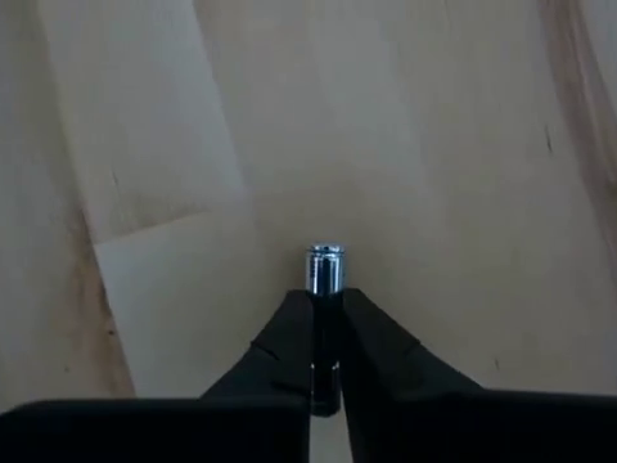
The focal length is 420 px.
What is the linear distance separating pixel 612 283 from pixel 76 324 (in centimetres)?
14.1

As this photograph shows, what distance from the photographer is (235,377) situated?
6.1 centimetres

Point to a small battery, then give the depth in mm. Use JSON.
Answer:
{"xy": [324, 272], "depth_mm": 102}

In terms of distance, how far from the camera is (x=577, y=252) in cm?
11.0

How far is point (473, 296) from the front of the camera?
11.1cm

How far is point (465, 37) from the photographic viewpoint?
0.108 meters

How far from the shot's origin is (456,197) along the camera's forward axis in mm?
110

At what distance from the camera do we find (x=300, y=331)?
78 mm

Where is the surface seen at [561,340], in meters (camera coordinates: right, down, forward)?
(0.064, 0.028, 0.111)

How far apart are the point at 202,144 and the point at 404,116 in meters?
0.053

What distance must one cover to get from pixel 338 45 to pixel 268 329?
0.074 metres

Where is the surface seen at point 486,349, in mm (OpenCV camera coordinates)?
(46, 30, 111)

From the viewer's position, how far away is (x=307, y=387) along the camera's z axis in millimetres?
61

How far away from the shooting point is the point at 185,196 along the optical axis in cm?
11.0
